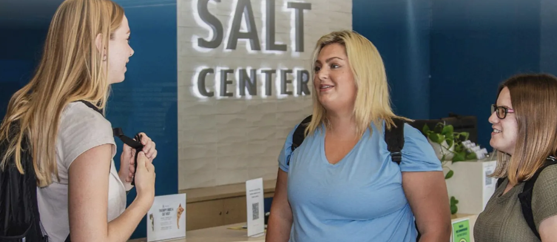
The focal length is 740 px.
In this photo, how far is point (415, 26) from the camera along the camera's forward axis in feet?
24.7

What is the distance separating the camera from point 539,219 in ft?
5.47

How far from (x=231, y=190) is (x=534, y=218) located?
4.11 meters

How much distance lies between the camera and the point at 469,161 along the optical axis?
407 centimetres

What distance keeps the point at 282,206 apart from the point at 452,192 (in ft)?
6.47

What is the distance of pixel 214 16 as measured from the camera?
18.8 feet

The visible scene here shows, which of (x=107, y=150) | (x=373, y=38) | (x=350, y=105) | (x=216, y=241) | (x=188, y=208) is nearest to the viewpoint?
(x=107, y=150)

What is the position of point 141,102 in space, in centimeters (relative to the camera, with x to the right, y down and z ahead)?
(-94, -13, 511)

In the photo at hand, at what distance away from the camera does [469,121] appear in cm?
516

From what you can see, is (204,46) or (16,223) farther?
(204,46)

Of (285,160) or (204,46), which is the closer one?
(285,160)

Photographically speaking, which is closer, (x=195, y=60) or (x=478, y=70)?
(x=195, y=60)

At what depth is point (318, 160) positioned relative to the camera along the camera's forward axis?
2135 millimetres

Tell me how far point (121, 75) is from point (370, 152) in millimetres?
728

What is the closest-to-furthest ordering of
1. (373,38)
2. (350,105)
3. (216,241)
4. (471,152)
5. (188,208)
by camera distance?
(350,105)
(216,241)
(471,152)
(188,208)
(373,38)

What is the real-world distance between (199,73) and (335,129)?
3520mm

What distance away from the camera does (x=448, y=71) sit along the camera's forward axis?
7.68 m

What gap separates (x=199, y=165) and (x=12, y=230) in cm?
410

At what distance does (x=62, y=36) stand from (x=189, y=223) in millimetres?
3719

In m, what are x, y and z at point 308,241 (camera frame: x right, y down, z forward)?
(0.08, 0.34, 2.09)

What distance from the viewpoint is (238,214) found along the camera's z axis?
563 cm

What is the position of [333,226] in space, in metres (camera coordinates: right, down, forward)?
(0.15, 0.30, 2.06)

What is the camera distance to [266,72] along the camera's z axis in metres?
6.23
